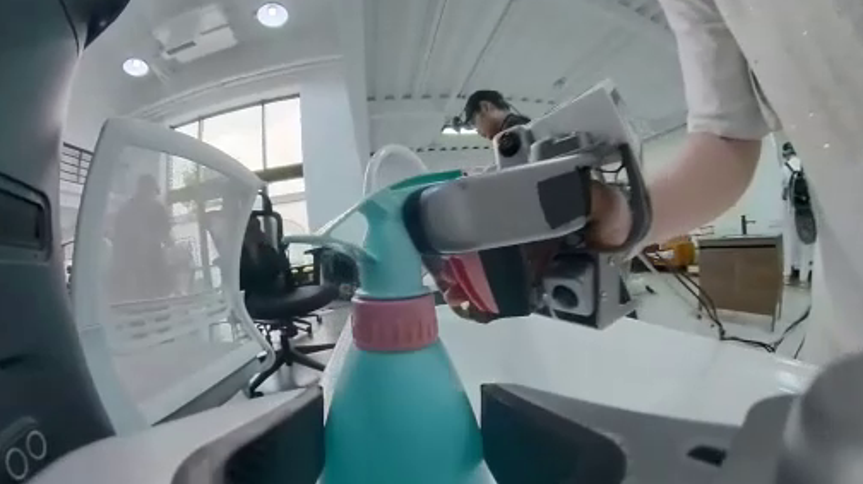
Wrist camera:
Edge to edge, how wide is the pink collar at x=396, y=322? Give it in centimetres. For the pink collar at x=396, y=322, the width is 2.0 cm.
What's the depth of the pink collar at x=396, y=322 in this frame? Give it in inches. Measured from the camera, the pink collar at x=396, y=322 is 3.9 in away.
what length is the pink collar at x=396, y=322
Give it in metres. Based on the photo, the length of the pink collar at x=396, y=322 is estimated at 0.034 m.
